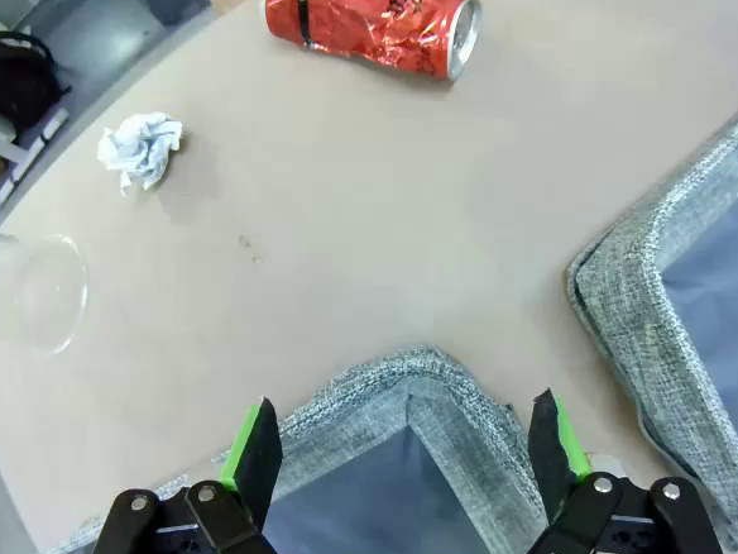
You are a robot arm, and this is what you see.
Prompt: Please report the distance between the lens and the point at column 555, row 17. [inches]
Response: The range from the camera to the point at column 555, row 17 is 10 inches.

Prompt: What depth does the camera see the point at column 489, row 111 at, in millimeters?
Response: The point at column 489, row 111 is at a depth of 249 millimeters.

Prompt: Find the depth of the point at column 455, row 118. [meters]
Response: The distance between the lens and the point at column 455, row 118 is 0.25 meters.

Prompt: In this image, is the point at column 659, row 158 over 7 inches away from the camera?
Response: yep

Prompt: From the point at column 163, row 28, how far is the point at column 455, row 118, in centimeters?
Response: As the crow flies, the point at column 163, row 28 to the point at column 455, row 118 is 160 centimeters.

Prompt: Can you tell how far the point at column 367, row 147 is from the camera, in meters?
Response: The camera sees the point at column 367, row 147 at a depth of 0.26 meters.

